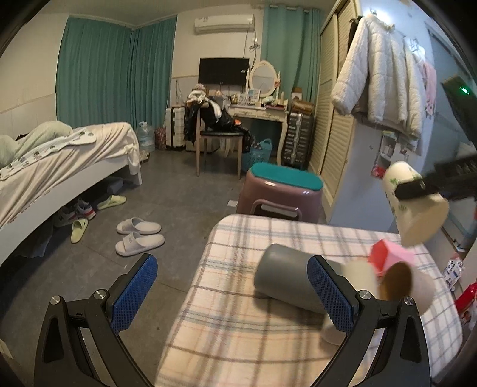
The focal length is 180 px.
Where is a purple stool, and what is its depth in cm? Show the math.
Pixel: (274, 186)
Edge pixels: (242, 186), (321, 197)
Span in pixels = √((321 - 242)² + (197 - 186)²) = 80 px
Real span ≈ 31.7 cm
Distance from the camera = focal length × real span / span in pixels = 180 × 31.7 / 80 = 71.3 cm
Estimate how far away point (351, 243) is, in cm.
31.7
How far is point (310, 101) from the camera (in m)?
2.081
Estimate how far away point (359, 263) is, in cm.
19.1
